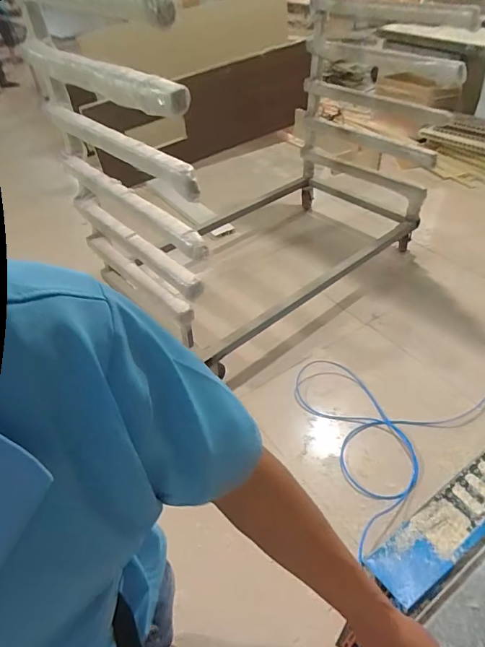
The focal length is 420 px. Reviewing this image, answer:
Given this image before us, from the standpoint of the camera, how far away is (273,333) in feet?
7.33

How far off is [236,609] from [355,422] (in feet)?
2.71

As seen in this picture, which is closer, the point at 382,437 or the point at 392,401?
the point at 382,437

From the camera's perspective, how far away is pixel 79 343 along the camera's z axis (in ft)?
0.66

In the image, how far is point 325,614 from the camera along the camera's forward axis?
1.28m

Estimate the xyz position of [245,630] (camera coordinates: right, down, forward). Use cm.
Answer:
(1.0, 93.8, 128.3)

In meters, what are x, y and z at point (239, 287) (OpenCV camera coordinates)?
(-0.015, -0.212, 2.448)

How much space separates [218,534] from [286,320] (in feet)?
3.73

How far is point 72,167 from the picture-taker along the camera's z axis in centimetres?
180.7

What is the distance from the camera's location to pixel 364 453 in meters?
1.66

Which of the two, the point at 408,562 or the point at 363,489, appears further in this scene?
the point at 363,489

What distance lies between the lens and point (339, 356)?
210.3cm

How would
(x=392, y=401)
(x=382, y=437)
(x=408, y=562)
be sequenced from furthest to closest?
1. (x=392, y=401)
2. (x=382, y=437)
3. (x=408, y=562)

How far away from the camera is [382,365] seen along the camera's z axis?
204.5 cm

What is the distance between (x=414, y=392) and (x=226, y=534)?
40.81 inches

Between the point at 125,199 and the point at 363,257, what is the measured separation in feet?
4.27

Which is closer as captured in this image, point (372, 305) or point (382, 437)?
point (382, 437)

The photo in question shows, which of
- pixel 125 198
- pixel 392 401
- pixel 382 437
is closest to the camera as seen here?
pixel 125 198

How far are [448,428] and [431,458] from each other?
0.19 m

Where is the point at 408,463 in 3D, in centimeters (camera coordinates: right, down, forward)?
(63.0, 52.9, 159.1)

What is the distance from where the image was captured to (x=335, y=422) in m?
1.79

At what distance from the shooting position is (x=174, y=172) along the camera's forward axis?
1.24 meters

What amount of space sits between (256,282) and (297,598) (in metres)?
1.61
